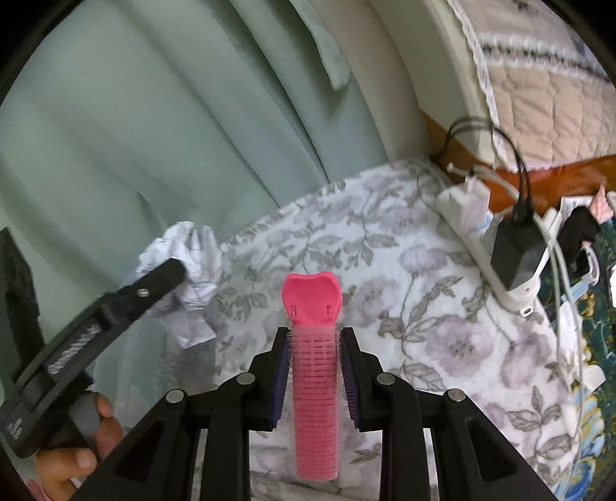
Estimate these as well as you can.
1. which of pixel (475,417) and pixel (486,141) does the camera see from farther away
pixel (486,141)
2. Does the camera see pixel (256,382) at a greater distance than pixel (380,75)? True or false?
false
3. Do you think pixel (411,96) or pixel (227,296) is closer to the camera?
pixel (411,96)
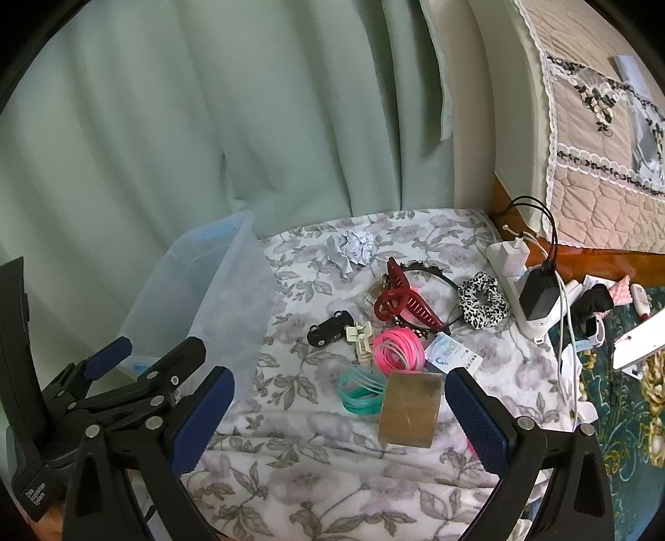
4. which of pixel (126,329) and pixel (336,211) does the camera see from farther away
pixel (336,211)
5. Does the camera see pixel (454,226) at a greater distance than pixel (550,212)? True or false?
true
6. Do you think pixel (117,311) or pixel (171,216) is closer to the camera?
pixel (117,311)
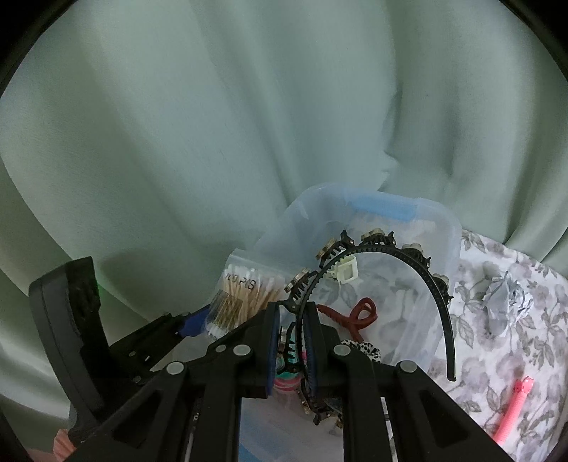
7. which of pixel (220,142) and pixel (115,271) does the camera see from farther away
pixel (220,142)
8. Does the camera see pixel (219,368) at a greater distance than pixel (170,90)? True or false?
false
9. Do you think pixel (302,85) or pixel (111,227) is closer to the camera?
pixel (111,227)
